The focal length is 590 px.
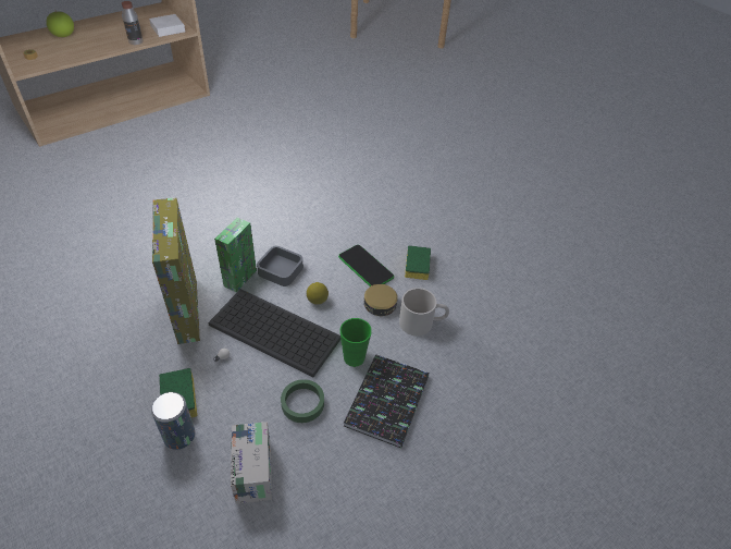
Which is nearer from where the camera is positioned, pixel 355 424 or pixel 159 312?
pixel 355 424

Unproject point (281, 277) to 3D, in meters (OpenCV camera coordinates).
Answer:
(-0.218, 0.007, 1.521)

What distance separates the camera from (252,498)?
1.14m

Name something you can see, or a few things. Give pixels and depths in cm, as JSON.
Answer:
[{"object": "book", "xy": [386, 401], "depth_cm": 130.5}, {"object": "cup", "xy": [355, 333], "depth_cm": 137.6}, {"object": "box", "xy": [175, 270], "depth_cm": 123.1}]

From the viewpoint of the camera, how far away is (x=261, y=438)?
1.16m

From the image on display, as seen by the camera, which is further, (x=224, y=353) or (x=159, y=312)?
(x=159, y=312)

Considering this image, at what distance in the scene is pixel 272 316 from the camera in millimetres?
1452

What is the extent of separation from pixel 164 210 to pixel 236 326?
320 mm

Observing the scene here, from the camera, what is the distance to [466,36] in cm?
260.8

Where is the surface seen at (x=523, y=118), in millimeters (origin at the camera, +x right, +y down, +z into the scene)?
(583, -575, 2166)

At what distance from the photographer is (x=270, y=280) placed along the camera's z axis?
61.11 inches

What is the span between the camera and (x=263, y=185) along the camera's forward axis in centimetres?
182.6

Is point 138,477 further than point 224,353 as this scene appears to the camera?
No

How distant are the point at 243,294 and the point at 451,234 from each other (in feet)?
2.05

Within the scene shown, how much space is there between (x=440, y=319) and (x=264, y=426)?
517 mm

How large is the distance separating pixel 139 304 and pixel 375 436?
2.249 ft

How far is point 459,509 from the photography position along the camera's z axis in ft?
3.81

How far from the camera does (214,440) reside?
1.24 m
